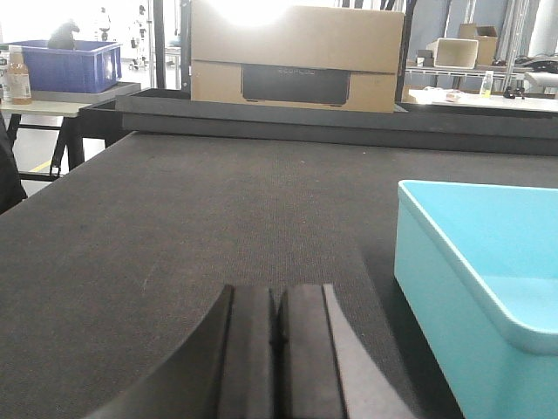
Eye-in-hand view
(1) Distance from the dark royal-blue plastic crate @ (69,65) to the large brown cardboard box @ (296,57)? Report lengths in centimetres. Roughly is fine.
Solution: About 91 centimetres
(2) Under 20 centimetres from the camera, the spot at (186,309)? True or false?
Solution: False
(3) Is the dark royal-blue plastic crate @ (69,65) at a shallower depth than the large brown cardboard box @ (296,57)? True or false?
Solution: False
